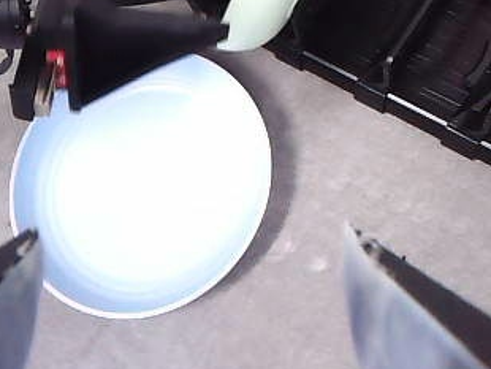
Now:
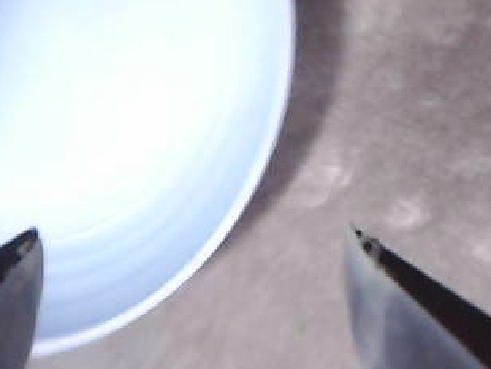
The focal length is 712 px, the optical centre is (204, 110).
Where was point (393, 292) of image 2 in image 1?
on the gripper
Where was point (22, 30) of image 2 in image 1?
[146, 175]
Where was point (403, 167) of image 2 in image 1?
[317, 243]
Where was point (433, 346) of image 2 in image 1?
on the gripper
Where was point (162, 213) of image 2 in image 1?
[205, 260]
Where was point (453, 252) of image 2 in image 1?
[338, 282]
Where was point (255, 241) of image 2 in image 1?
[248, 278]
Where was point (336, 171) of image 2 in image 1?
[287, 245]
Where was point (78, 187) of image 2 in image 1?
[165, 250]
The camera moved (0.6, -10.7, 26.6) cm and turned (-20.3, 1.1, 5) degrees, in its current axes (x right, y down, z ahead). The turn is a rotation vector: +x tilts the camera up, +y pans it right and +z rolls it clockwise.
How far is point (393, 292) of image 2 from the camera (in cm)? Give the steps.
Same point in image 1: it moves with the camera, so can't triangulate
Estimated depth ≈ 10.9 cm
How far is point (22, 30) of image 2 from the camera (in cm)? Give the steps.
Same point in image 1: (146, 175)
Lens distortion: small
Without the rotation = (146, 175) rotated by (20.3, -1.1, -5) degrees = (125, -76)
Disparity in y = -76 − 30 = -106 px
Pixels from centre = -76 − 110 = -186 px
Depth = (focal length × move down − pixels from centre × move ahead) ÷ disparity = (712 × (-10.7) − (-186) × 26.6) ÷ (-106) = (-7618.4 − (-4947.6)) ÷ (-106) = -2670.8 ÷ (-106) = 25.2 cm
